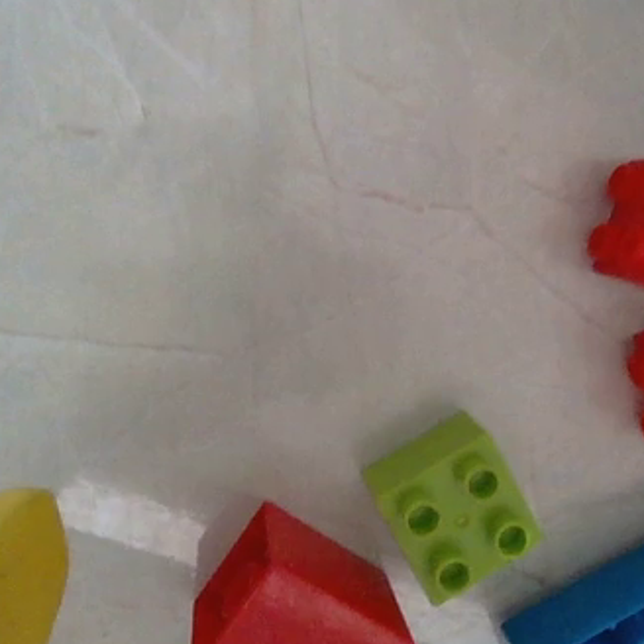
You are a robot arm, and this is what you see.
- Do we move right or left to line up with the lime green brick at x=454, y=503?
- right
- Quick sanity check: is the red brick at x=301, y=619 closer than 5 centimeters to the end effector tips? Write 1 for yes and 0 for no.
- 0
- From the camera, how far is the lime green brick at x=454, y=503?
- about 18.0 centimeters
